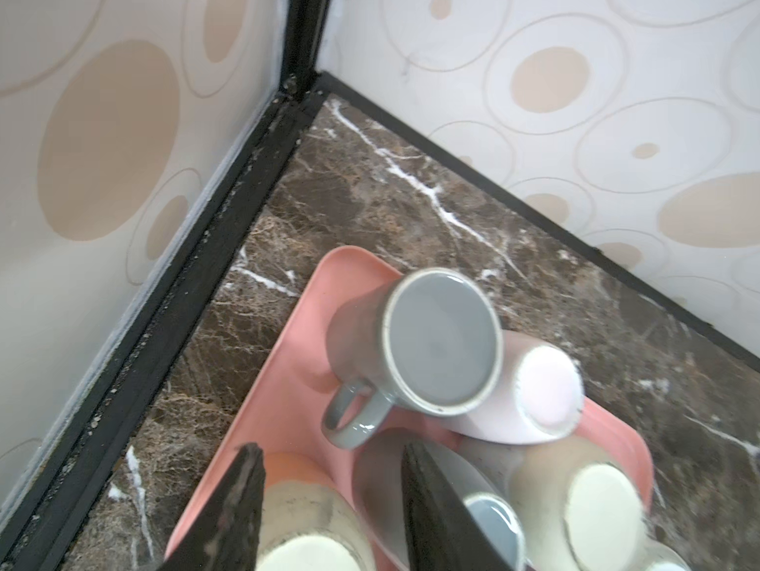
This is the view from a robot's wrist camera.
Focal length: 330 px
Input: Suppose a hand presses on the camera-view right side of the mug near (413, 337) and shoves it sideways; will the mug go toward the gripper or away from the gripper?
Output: toward the gripper
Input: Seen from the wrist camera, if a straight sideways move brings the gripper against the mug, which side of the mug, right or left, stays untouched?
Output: right
